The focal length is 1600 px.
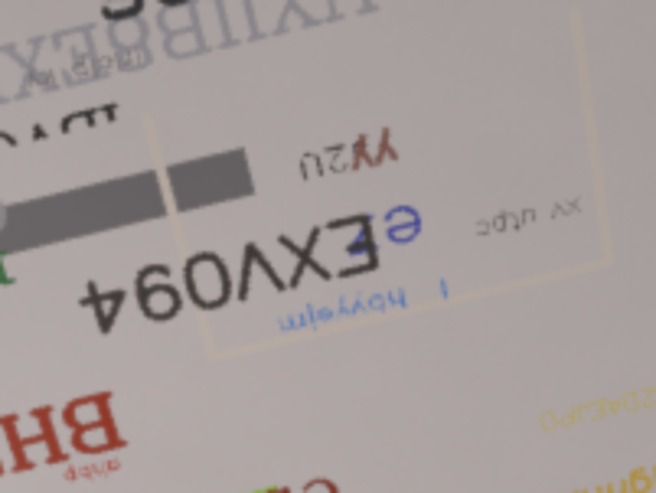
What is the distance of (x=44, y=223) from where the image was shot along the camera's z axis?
19.8 cm

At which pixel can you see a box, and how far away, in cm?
(86, 236), 19.9 cm

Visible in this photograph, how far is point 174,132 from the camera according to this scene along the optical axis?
19.5cm

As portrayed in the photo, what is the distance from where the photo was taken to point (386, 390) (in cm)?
21.4

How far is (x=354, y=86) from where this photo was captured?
0.195m
